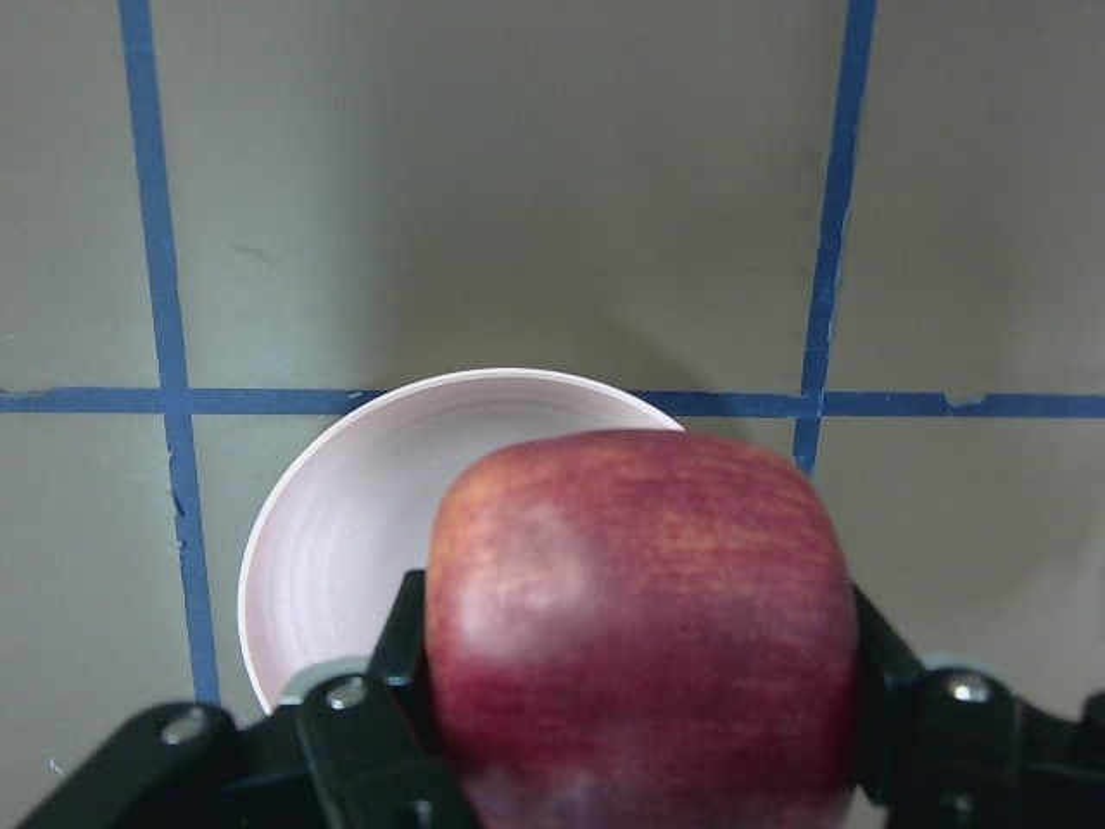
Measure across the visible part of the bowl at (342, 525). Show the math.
Physical size ~ 14.9 cm
Opposite edges: (238, 620), (576, 377)
Apparent size = sqrt((576 - 238)**2 + (620 - 377)**2) = 416 px
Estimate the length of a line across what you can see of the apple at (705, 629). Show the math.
Physical size ~ 6.5 cm
Opposite edges: (427, 629), (855, 629)
Apparent size = 855 - 427 = 428 px
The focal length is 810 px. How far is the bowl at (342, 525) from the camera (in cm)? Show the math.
Distance from the camera = focal length * physical size / apparent size = 810 * 14.9 / 416 = 29.0 cm
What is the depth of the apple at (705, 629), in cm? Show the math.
Distance from the camera = focal length * physical size / apparent size = 810 * 6.5 / 428 = 12.3 cm
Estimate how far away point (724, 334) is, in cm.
29.9
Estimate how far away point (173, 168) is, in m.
0.271
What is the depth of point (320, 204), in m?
0.277
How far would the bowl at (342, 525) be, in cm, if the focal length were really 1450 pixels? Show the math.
Distance from the camera = focal length * physical size / apparent size = 1450 * 14.9 / 416 = 51.9 cm
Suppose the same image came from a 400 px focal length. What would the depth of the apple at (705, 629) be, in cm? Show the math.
Distance from the camera = focal length * physical size / apparent size = 400 * 6.5 / 428 = 6.1 cm
